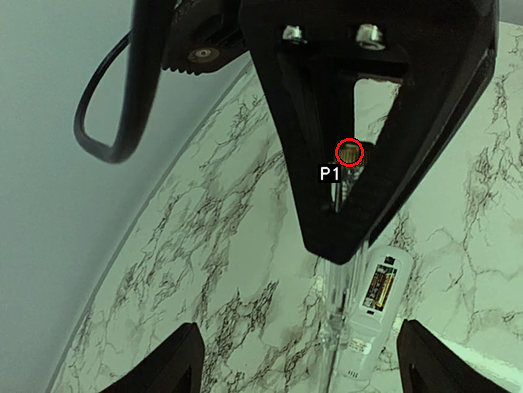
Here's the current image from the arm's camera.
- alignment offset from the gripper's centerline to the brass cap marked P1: Right by 14 mm, up by 59 mm.
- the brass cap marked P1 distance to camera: 85 mm.
